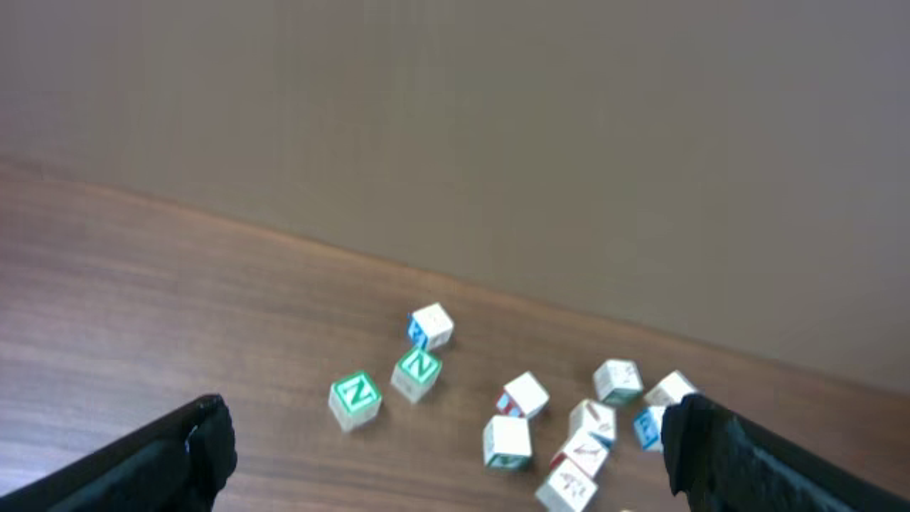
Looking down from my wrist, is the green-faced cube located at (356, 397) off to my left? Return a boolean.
true
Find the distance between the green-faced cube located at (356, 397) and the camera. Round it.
35 cm
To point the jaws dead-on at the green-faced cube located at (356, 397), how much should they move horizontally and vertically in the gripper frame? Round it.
8 cm left, 18 cm down
